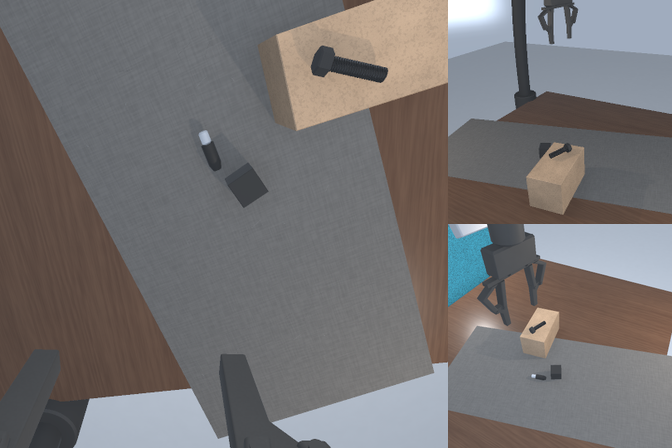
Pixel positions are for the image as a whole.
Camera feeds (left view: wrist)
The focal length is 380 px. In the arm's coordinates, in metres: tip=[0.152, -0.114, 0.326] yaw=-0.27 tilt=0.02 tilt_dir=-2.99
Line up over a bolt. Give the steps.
Bolt: at (345, 67)
Going straight down, the gripper lands at: (168, 175)
Error right in the picture ≈ 0.136 m
Error up in the picture ≈ 0.109 m
Picture right, in the arm's axes = (cos(yaw), sin(yaw)) = (cos(-0.27), sin(-0.27)) = (0.964, -0.267)
Picture up, in the arm's axes = (-sin(yaw), cos(yaw)) = (0.267, 0.964)
Move = error right · picture right + error up · picture up = 0.136 · (0.964, -0.267) + 0.109 · (0.267, 0.964) = (0.160, 0.069) m
Goal = tip + move = (0.152, -0.114) + (0.160, 0.069) = (0.312, -0.045) m
Distance to move = √(0.160² + 0.069²) = 0.174 m
Already lined up (within 0.02 m)? 0.174 ≥ 0.02, so no
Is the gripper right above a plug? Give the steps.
Plug: at (209, 151)
Going straight down, the gripper lands at: (168, 175)
Error right in the picture ≈ 0.043 m
Error up in the picture ≈ 0.029 m
Picture right, in the arm's axes = (cos(yaw), sin(yaw)) = (cos(-0.27), sin(-0.27)) = (0.964, -0.267)
Picture up, in the arm's axes = (-sin(yaw), cos(yaw)) = (0.267, 0.964)
Move = error right · picture right + error up · picture up = 0.043 · (0.964, -0.267) + 0.029 · (0.267, 0.964) = (0.049, 0.016) m
Goal = tip + move = (0.152, -0.114) + (0.049, 0.016) = (0.201, -0.098) m
Distance to move = √(0.049² + 0.016²) = 0.052 m
Lined up (within 0.02 m)? 0.052 ≥ 0.02, so no
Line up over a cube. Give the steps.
Cube: at (245, 185)
Going straight down, the gripper lands at: (168, 175)
Error right in the picture ≈ 0.079 m
Error up in the picture ≈ -0.002 m
Picture right, in the arm's axes = (cos(yaw), sin(yaw)) = (cos(-0.27), sin(-0.27)) = (0.964, -0.267)
Picture up, in the arm's axes = (-sin(yaw), cos(yaw)) = (0.267, 0.964)
Move = error right · picture right + error up · picture up = 0.079 · (0.964, -0.267) + (-0.002) · (0.267, 0.964) = (0.076, -0.023) m
Goal = tip + move = (0.152, -0.114) + (0.076, -0.023) = (0.228, -0.137) m
Distance to move = √(0.076² + (-0.023)²) = 0.079 m
Already lined up (within 0.02 m)? 0.079 ≥ 0.02, so no
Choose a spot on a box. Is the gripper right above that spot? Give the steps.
Box: at (367, 37)
Going straight down, the gripper lands at: (168, 175)
Error right in the picture ≈ 0.155 m
Error up in the picture ≈ 0.132 m
Picture right, in the arm's axes = (cos(yaw), sin(yaw)) = (cos(-0.27), sin(-0.27)) = (0.964, -0.267)
Picture up, in the arm's axes = (-sin(yaw), cos(yaw)) = (0.267, 0.964)
Move = error right · picture right + error up · picture up = 0.155 · (0.964, -0.267) + 0.132 · (0.267, 0.964) = (0.185, 0.086) m
Goal = tip + move = (0.152, -0.114) + (0.185, 0.086) = (0.337, -0.028) m
Distance to move = √(0.185² + 0.086²) = 0.204 m
Lined up (within 0.02 m)? 0.204 ≥ 0.02, so no
